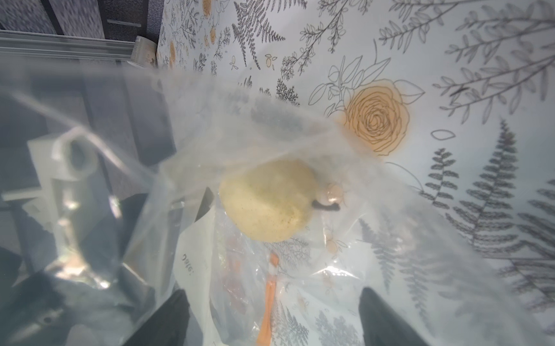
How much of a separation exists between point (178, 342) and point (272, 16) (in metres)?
0.221

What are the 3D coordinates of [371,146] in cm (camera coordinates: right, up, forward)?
(5.9, 1.5, 13.7)

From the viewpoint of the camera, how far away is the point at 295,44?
0.174 m

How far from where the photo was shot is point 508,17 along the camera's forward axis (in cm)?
8.4

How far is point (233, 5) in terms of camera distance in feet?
0.779

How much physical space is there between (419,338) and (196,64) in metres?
0.411

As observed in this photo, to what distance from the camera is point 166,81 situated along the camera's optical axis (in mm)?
575

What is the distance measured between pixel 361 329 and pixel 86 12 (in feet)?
2.445

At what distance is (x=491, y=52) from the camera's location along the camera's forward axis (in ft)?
0.294

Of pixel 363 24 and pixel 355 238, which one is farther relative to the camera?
pixel 355 238

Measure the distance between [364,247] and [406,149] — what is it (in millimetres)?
70

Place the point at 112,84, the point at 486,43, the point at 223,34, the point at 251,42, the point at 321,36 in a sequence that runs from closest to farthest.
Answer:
the point at 486,43
the point at 321,36
the point at 251,42
the point at 223,34
the point at 112,84

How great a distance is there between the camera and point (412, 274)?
0.130 meters

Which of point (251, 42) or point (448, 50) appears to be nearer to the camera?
point (448, 50)

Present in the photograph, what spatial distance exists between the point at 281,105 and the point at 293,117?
0.79 inches

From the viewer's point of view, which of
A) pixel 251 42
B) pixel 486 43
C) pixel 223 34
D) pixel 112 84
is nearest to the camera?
pixel 486 43

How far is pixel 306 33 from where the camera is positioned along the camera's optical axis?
0.164 metres

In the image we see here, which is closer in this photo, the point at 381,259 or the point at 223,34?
the point at 381,259

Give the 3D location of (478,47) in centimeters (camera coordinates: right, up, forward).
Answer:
(8.2, 4.8, 9.2)

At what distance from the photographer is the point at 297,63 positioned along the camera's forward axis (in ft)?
0.580

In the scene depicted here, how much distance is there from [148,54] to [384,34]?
67.1 cm

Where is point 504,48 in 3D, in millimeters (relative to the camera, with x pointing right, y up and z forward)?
(87, 44, 86)

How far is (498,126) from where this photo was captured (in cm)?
9.1
